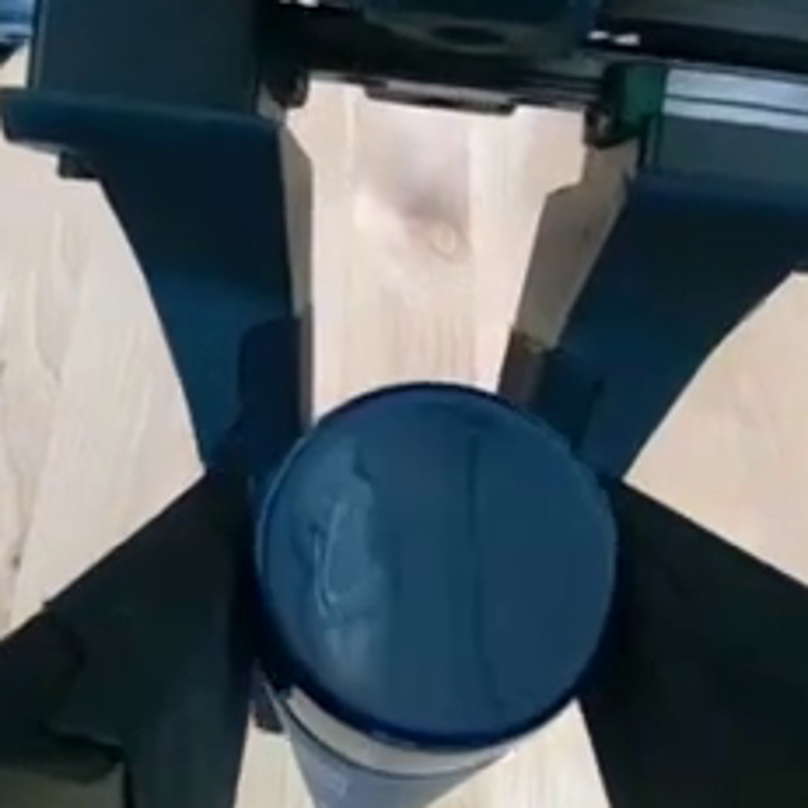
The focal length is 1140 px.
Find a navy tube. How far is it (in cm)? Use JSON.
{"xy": [431, 564], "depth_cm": 8.8}
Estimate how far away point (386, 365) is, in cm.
39.5
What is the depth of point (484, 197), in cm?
44.2
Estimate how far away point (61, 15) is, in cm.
11.4
